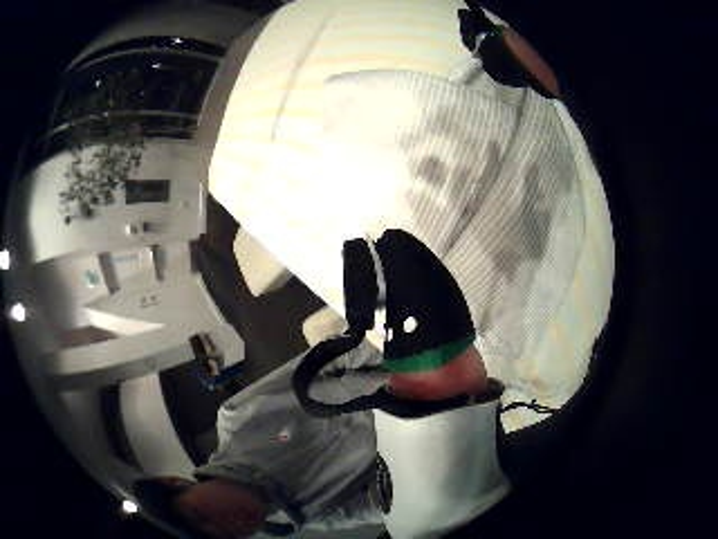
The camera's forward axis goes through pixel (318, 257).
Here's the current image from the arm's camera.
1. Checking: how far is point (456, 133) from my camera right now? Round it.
It's about 10 centimetres away.
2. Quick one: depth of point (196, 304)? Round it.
It's roughly 267 centimetres from the lens.
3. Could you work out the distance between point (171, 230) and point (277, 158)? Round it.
The distance is about 285 centimetres.
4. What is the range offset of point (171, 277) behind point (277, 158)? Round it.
Point (171, 277) is 226 centimetres farther back.
